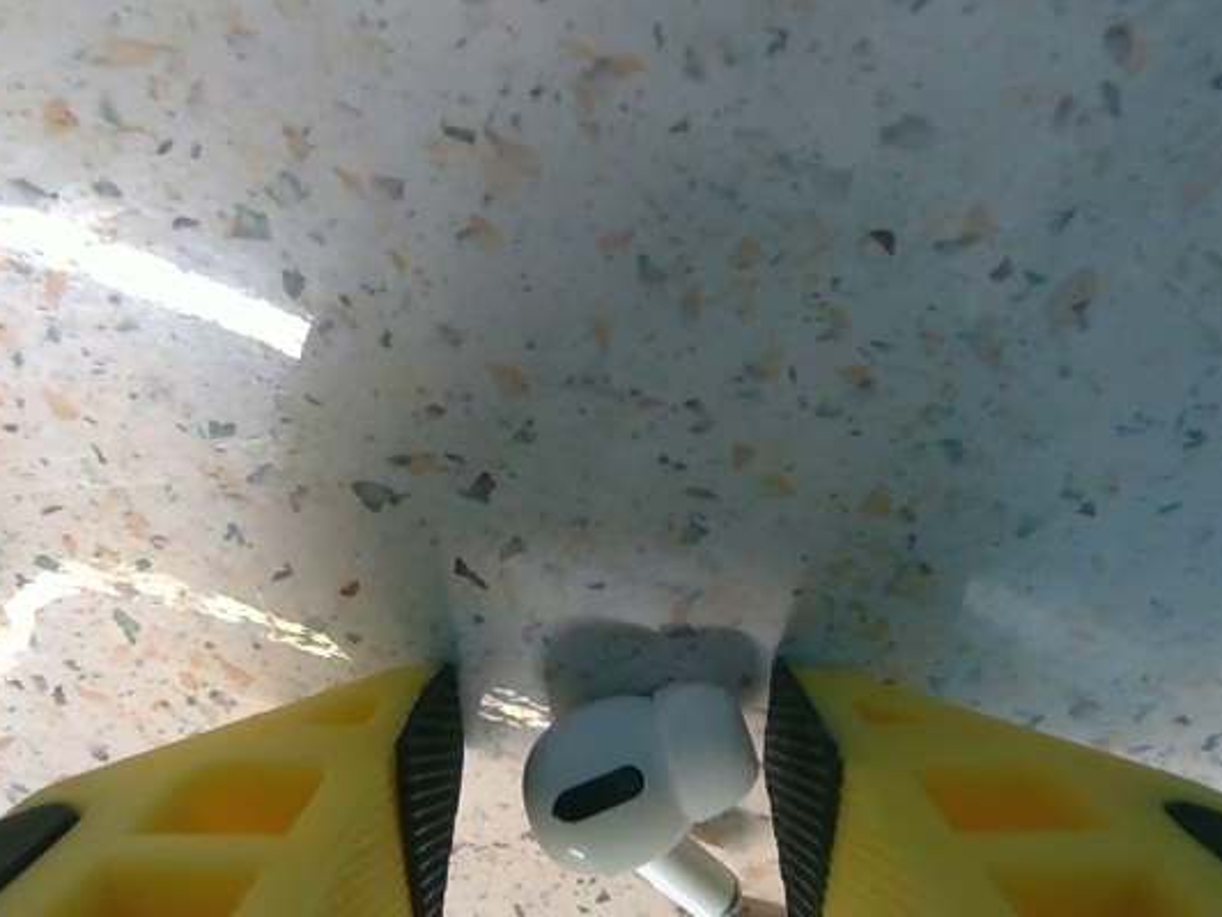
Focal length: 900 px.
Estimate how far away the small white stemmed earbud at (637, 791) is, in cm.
8.5
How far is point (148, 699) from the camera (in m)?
0.10
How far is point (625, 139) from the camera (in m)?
0.07
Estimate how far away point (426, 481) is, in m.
0.08
